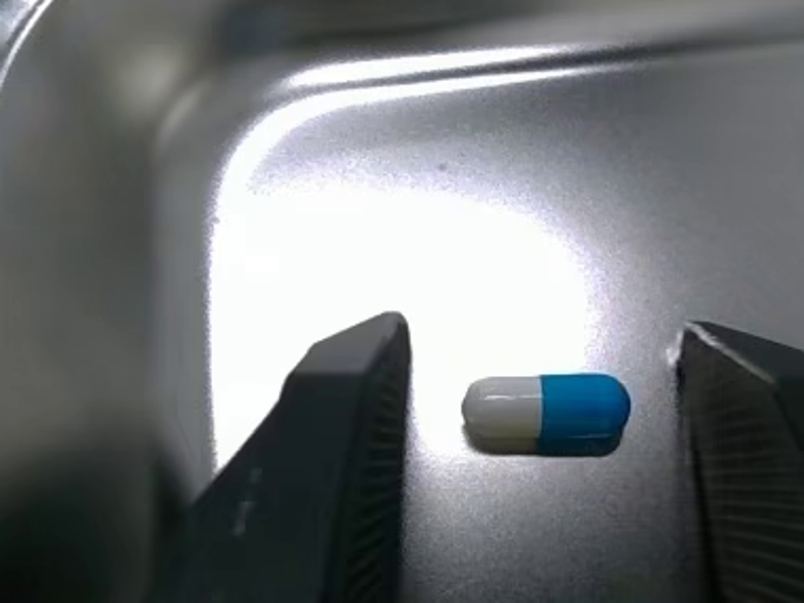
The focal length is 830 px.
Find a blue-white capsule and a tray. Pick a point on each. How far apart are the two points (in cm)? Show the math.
Blue-white capsule: at (559, 407), depth ≈ 10.0 cm
Tray: at (563, 79), depth ≈ 12.3 cm
Offset across the image ≈ 4.6 cm
Depth offset = 12.3 − 10.0 = 2.3 cm
Total distance = √(offset across the image² + depth offset²) = √(4.6² + 2.3²) = 5.1 cm
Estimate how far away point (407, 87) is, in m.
0.12
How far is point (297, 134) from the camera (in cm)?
11.8
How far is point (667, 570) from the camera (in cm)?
9.5
